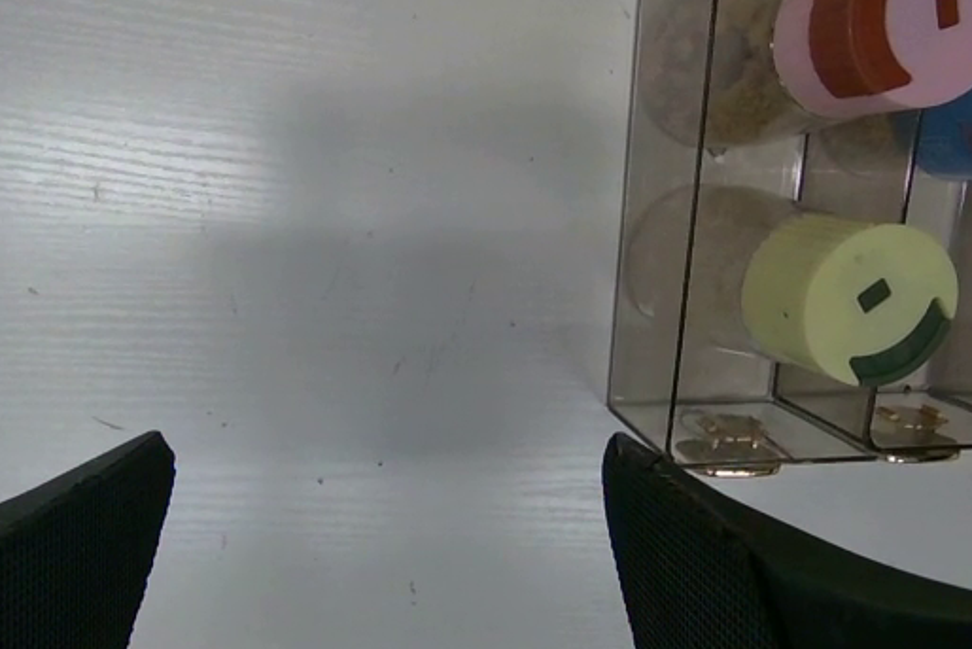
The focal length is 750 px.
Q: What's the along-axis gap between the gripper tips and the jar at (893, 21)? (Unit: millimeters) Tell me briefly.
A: Close to 104 mm.
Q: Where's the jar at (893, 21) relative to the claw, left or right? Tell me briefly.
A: Easy: right.
